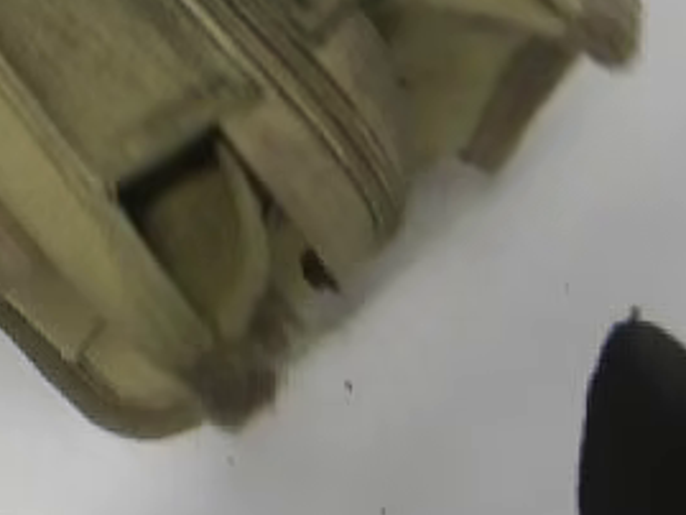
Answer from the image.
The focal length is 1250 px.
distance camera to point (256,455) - 34.6 cm
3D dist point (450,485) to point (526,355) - 4.3 cm
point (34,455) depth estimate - 33.7 cm
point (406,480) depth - 35.2 cm
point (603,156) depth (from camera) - 37.7 cm
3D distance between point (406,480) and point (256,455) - 4.2 cm
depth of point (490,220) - 36.8 cm
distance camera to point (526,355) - 36.3 cm
